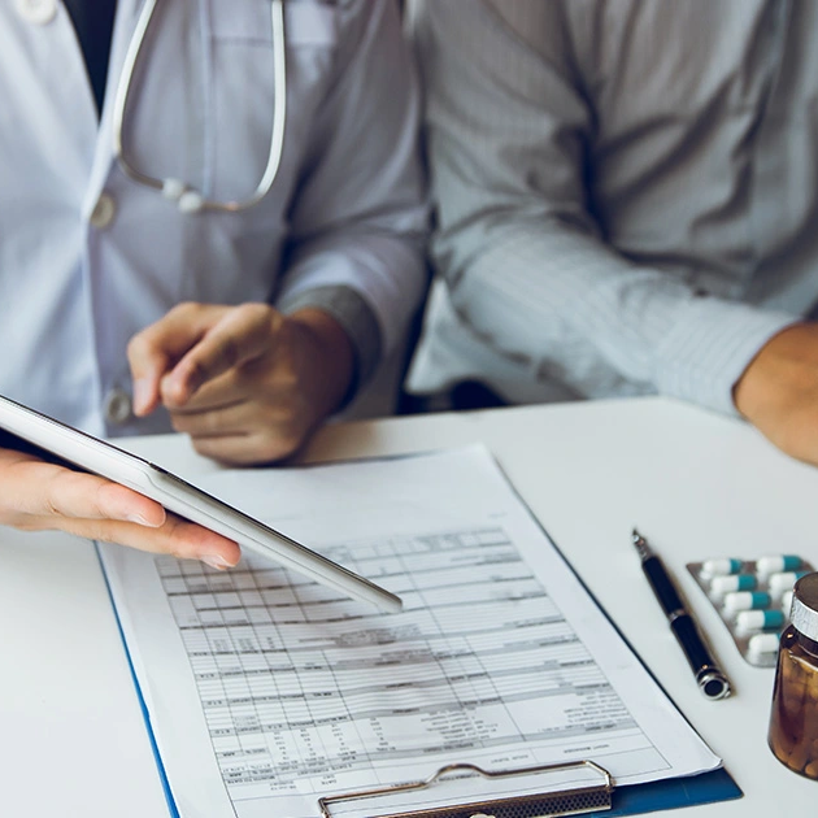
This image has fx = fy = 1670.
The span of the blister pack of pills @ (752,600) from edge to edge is 5.3 cm.
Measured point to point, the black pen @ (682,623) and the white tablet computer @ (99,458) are 29.0 cm apart.
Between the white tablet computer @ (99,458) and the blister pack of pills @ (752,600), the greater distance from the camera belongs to the blister pack of pills.
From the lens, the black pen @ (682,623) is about 76.2 cm away.
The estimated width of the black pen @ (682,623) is 1.1 cm.
